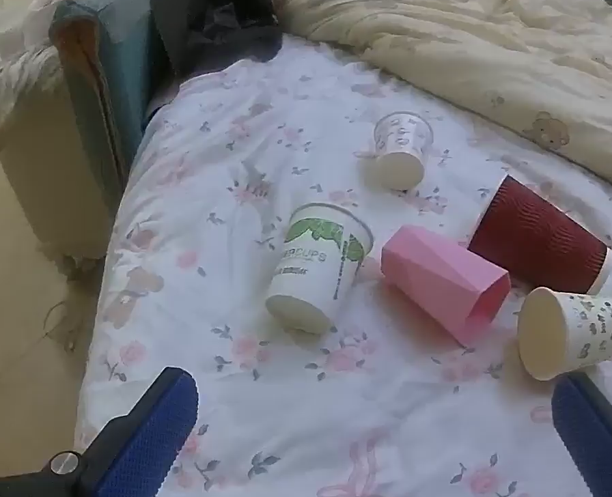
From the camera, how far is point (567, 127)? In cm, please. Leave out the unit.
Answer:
46.3
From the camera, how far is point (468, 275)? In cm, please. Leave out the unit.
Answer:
28.4
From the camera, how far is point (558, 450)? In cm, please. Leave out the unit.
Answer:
23.2
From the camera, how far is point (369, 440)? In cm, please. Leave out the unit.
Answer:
25.4
